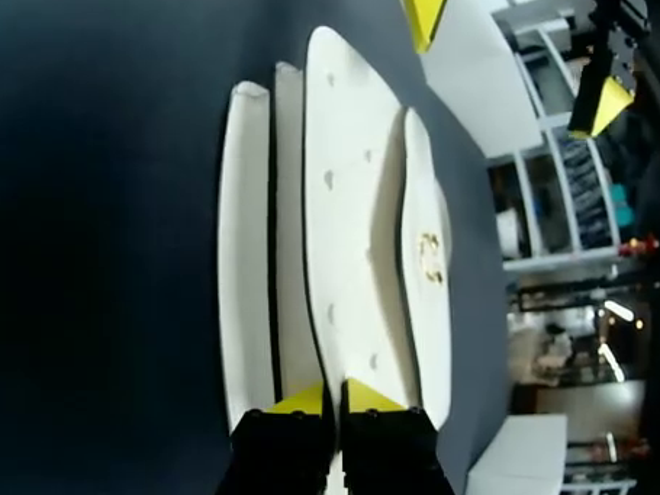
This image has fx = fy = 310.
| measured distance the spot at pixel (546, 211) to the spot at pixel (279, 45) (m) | 2.778 |
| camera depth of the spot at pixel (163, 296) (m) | 0.108 |
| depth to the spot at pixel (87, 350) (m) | 0.080 |
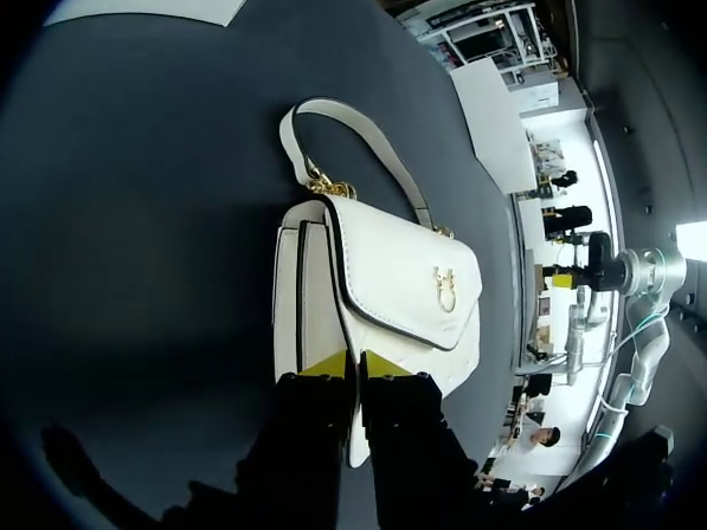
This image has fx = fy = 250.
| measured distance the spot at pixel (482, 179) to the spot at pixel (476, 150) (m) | 0.075 |
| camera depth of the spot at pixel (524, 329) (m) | 1.124 |
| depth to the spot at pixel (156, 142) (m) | 0.089 |
